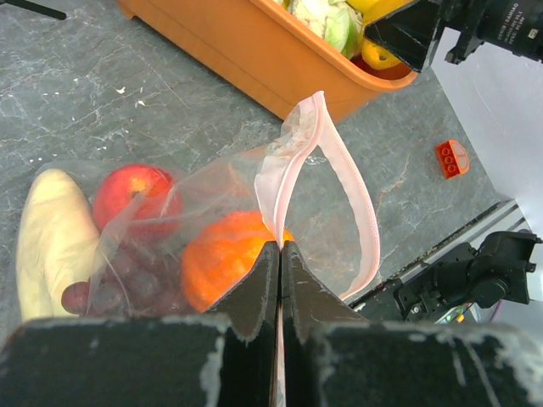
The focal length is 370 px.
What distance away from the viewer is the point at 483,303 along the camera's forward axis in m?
0.464

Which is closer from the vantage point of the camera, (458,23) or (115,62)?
(458,23)

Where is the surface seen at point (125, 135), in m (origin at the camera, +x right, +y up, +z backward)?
(-0.162, 0.076, -0.415)

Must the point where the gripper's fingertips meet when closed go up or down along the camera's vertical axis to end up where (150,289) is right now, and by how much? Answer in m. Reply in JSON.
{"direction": "down", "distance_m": 0.052}

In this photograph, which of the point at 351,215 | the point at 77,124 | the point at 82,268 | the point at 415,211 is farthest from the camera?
the point at 415,211

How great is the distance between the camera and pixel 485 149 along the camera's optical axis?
0.731 m

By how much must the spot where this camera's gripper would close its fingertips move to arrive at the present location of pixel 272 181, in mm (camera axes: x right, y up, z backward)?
(-3, 28, -7)

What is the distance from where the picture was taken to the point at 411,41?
0.334m

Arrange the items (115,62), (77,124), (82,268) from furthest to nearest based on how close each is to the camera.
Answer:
(115,62) > (77,124) > (82,268)

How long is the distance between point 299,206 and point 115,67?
0.278 m

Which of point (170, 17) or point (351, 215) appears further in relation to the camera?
point (351, 215)

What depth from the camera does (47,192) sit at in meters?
0.321

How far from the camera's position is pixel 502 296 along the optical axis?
1.433 ft

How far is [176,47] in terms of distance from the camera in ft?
1.563

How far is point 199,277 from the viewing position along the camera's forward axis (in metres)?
0.249

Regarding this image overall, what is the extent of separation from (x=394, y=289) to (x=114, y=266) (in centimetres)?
37.7

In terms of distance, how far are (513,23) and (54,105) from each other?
0.438m

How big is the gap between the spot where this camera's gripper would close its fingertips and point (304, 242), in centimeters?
33.0

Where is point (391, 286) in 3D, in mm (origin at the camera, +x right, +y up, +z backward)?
(171, -118, -516)

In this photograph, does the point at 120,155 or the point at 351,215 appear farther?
the point at 351,215

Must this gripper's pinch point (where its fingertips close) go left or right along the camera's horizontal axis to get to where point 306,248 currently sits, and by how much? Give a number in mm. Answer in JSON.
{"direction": "right", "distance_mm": 42}

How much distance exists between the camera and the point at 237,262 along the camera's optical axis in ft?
0.779

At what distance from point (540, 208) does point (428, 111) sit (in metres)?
0.291

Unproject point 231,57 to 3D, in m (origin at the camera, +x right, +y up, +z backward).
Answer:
(-0.047, 0.170, -0.427)

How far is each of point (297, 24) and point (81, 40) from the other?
0.254 m

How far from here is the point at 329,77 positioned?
1.272 feet
